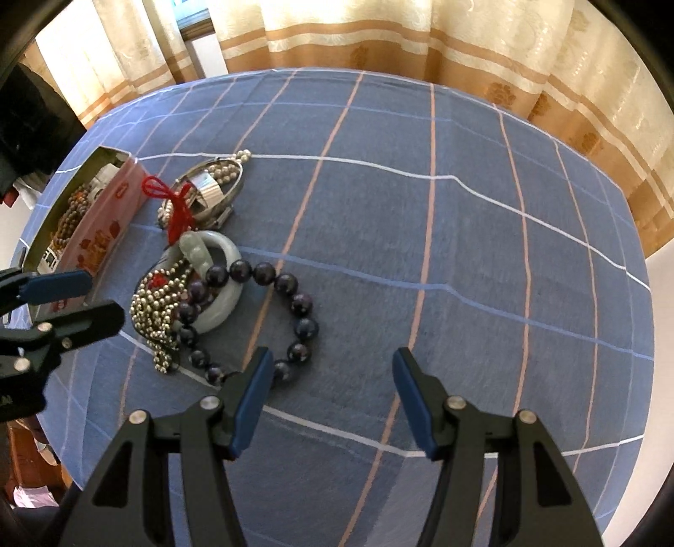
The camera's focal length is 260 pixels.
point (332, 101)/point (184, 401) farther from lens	Point (332, 101)
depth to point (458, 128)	20.1 cm
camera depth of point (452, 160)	18.5 cm
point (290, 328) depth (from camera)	14.8 cm
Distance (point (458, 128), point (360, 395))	25.6 cm
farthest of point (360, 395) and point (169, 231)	Point (169, 231)
